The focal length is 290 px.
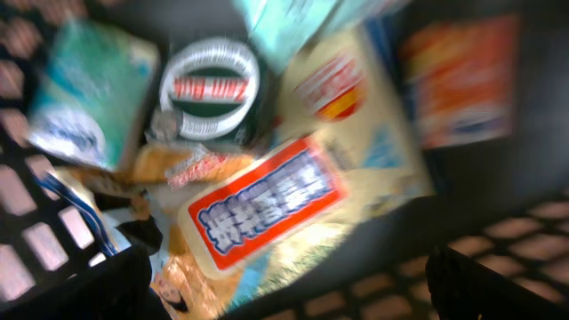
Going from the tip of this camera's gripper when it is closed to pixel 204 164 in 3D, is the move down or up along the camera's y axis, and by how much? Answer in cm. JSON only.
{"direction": "up", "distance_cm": 3.1}

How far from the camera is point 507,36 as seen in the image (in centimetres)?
20.1

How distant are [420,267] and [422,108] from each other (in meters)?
0.116

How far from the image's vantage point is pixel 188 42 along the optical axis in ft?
0.590

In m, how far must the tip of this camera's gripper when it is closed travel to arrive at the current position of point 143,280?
0.046

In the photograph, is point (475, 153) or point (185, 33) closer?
point (185, 33)

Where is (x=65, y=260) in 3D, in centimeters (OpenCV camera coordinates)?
(-13.0, 5.9, 16.7)

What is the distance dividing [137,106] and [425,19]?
19.6 centimetres

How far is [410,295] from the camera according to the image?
0.634ft

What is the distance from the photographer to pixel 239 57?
0.574 ft

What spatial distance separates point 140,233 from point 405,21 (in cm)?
22.2

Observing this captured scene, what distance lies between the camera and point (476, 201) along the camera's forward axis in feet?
0.725

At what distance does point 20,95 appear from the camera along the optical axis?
0.166 metres

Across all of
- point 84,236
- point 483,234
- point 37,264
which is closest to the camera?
point 37,264

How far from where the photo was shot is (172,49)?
0.589 feet

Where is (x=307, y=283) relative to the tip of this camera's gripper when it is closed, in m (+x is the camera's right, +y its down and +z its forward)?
(0.017, 0.060, 0.125)

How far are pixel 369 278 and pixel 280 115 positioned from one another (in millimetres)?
138

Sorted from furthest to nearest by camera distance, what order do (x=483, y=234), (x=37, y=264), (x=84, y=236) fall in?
(x=483, y=234) > (x=84, y=236) > (x=37, y=264)

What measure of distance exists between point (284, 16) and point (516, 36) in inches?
6.49

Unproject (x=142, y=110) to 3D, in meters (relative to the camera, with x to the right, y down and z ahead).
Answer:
(-0.086, -0.030, 0.172)

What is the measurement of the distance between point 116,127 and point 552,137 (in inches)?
12.06

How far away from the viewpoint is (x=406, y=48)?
0.197 meters

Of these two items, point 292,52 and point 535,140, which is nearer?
point 292,52

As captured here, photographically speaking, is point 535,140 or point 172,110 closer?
point 172,110

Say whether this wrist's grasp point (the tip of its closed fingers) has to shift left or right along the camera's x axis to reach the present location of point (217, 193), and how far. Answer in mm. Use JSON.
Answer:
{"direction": "left", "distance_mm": 42}

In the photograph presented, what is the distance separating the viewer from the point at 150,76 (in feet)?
0.556

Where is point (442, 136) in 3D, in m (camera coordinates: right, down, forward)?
(0.114, -0.018, 0.210)
